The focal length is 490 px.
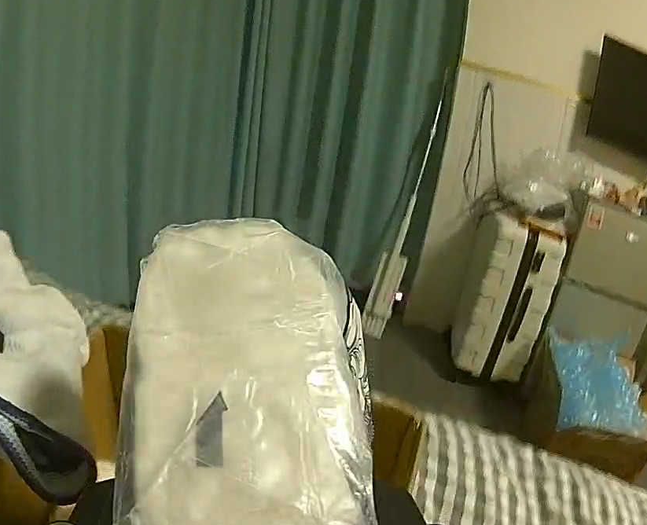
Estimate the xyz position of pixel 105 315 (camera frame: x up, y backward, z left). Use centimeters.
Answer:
(-5.7, -50.5, 24.3)

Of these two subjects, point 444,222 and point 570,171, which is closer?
point 570,171

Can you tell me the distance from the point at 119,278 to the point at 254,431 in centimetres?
167.0

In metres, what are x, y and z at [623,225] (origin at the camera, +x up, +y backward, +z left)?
(0.154, -1.450, -1.044)

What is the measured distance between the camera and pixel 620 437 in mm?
1130

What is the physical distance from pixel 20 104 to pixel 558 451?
1.741m

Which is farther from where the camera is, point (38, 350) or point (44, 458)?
point (38, 350)

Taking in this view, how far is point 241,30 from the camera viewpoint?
195.0cm

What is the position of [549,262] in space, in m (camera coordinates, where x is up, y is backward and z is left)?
(0.016, -1.523, -0.768)

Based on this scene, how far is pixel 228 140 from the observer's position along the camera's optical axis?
6.875 feet

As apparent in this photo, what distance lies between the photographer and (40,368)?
0.152 m

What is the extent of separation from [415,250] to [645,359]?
45.59 inches

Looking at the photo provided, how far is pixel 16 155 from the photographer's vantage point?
40.69 inches

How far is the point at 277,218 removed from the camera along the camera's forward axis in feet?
7.490

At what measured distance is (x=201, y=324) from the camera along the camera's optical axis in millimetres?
99

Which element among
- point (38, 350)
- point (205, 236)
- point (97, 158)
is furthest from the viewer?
point (97, 158)

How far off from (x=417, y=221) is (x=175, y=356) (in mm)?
2033

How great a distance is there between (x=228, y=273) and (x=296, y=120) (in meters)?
2.114

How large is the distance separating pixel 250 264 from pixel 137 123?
61.16 inches

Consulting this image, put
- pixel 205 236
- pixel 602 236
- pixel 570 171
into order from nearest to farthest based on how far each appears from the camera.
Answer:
1. pixel 205 236
2. pixel 602 236
3. pixel 570 171

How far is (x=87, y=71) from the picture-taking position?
1191mm

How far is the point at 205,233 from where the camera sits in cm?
11.9

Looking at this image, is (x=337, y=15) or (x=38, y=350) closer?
(x=38, y=350)
